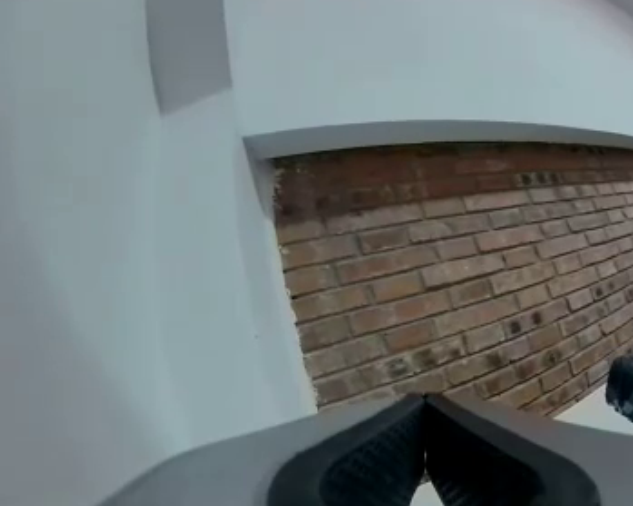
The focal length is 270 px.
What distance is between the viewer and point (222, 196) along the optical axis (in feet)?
1.506

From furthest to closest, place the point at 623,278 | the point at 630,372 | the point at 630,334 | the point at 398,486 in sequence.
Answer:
the point at 623,278, the point at 630,334, the point at 630,372, the point at 398,486

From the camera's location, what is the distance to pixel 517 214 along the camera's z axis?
24.89 inches

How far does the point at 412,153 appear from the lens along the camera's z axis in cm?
69.9

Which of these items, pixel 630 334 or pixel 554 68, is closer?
pixel 630 334

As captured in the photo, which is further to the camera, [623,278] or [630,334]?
[623,278]

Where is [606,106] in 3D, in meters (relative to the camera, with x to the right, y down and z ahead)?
(1.015, -0.600, 0.570)

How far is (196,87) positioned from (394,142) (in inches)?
17.46

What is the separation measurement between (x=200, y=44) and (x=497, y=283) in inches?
33.10

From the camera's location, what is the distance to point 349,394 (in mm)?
553

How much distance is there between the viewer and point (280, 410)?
1.267 feet

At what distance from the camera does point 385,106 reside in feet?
1.831

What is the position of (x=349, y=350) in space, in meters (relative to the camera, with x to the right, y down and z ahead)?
(0.062, 0.212, 0.578)

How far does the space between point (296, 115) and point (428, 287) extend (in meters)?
0.481

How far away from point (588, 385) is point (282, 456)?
929mm

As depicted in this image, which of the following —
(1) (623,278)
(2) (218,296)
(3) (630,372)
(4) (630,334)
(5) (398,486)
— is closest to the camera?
(5) (398,486)

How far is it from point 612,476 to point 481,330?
64.1cm

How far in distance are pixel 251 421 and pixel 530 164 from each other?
3.223 ft

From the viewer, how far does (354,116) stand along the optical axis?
55.3 centimetres

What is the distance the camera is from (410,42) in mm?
616

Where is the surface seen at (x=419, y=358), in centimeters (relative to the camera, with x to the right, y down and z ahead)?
(21.9, 24.0, 55.8)

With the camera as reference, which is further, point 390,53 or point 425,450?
point 390,53

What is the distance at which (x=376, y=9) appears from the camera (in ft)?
2.159
